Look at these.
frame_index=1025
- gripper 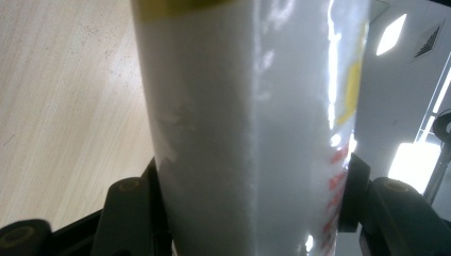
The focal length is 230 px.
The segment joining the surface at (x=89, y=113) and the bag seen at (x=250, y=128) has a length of 22.1 cm.
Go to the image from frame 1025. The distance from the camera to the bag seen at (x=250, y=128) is 5.4 cm.
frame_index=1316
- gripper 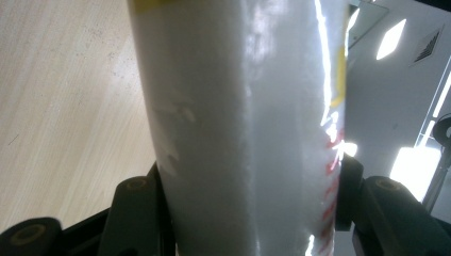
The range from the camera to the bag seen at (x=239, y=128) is 5.5 cm.
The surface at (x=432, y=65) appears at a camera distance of 159.6 cm.
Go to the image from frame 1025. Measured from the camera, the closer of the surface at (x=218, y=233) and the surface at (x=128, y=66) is the surface at (x=218, y=233).
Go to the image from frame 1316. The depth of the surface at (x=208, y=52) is 5.0 cm.
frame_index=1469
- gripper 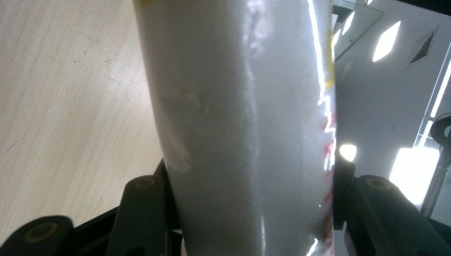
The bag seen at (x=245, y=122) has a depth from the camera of 5.8 cm.
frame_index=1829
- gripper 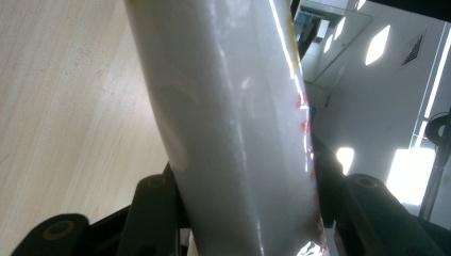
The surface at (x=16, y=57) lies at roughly 14.9 cm from the camera.
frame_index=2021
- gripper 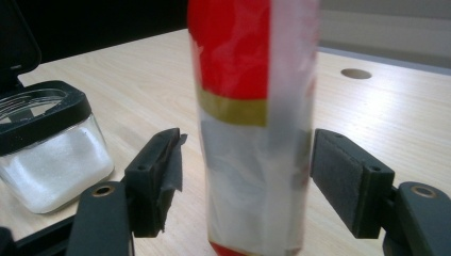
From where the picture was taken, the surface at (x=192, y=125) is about 29.0 cm away.
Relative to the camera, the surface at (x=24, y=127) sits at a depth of 14.9 cm.
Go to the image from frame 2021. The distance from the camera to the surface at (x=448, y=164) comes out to 21.9 cm.
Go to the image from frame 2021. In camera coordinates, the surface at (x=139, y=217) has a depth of 7.0 cm.
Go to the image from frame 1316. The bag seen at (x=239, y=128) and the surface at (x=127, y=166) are 33.3 cm apart.
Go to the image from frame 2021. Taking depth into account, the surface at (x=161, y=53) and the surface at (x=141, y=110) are 24.8 cm apart.
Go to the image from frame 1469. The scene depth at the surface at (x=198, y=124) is 6.0 cm.
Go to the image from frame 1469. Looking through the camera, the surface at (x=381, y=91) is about 174.7 cm away.
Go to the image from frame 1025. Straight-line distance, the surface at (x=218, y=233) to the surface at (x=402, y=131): 192.0 cm.
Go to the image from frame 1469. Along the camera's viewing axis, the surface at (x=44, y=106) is 17.3 cm out.
